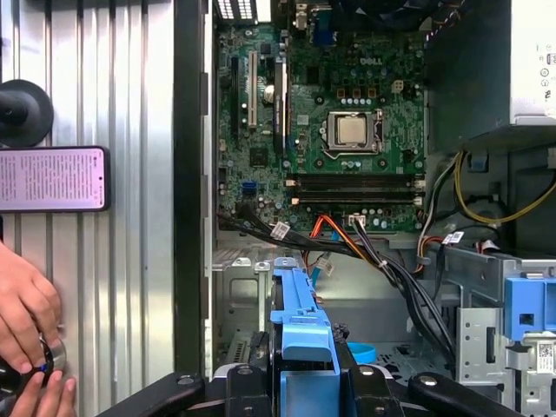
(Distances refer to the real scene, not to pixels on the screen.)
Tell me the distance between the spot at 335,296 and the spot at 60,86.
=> About 0.431 m.
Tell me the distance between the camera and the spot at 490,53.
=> About 0.291 m from the camera.
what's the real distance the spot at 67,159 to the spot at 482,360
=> Best guess: 0.474 m.
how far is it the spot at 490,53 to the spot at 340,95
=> Roughly 0.154 m in a straight line.
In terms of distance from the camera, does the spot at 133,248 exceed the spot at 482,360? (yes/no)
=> yes
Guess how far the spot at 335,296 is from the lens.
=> 0.427 m from the camera.
